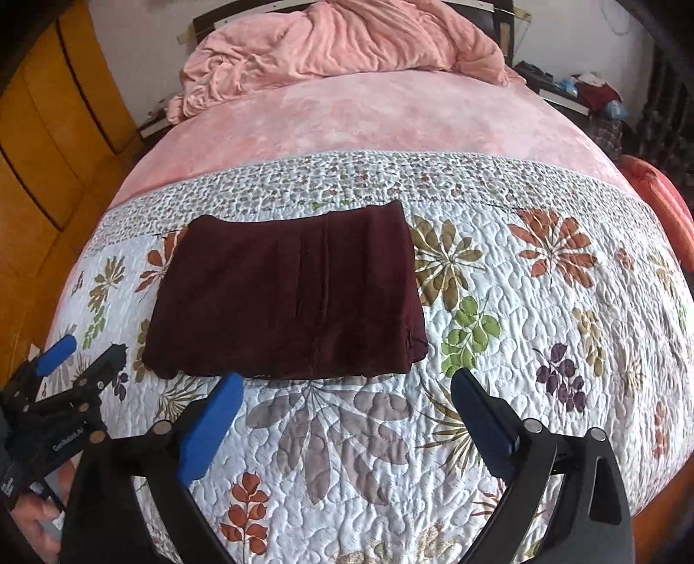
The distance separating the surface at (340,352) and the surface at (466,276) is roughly 0.19 m.
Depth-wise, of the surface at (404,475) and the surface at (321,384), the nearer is the surface at (404,475).
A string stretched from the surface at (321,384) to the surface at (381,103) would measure 0.72 m.
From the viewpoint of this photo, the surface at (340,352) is 0.22 m away.
